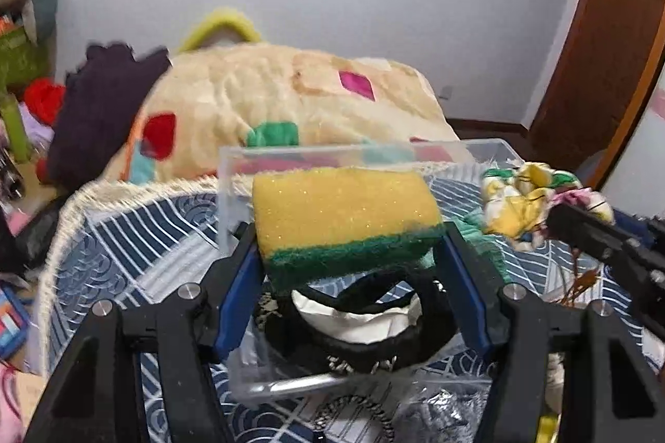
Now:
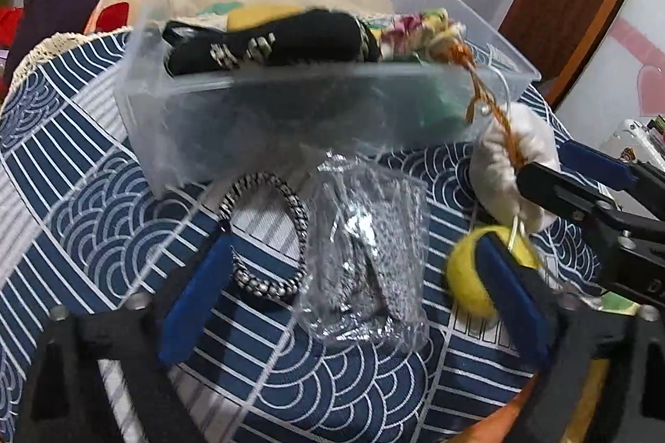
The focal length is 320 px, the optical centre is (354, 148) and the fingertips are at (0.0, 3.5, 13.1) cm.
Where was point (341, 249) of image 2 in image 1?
out of view
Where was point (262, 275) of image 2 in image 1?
out of view
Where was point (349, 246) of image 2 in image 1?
out of view
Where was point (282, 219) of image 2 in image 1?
[370, 425]
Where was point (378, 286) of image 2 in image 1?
out of view
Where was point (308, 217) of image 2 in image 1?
[394, 428]
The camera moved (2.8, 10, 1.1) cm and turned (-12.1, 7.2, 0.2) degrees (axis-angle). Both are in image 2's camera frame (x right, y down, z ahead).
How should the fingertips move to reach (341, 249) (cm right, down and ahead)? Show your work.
Same point in image 1: out of view, so can't triangulate
Estimated depth ≈ 12.7 cm
Right of the camera ≈ -0.5 cm
Down from the camera ≈ 4.2 cm
From the fingertips = (right, down, depth) - fingertips = (-0.5, 4.2, 12.7) - (0.0, 3.5, 13.1) = (-0.5, 0.7, -0.4) cm
If I closed now, would that point be between the fingertips? yes
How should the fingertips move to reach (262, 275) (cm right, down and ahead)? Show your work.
Same point in image 1: out of view, so can't triangulate
Estimated depth ≈ 13.9 cm
Right of the camera ≈ -4.4 cm
Down from the camera ≈ 6.1 cm
From the fingertips = (right, down, depth) - fingertips = (-4.4, 6.1, 13.9) - (0.0, 3.5, 13.1) = (-4.4, 2.6, 0.8) cm
If I closed now, would that point be between the fingertips? no
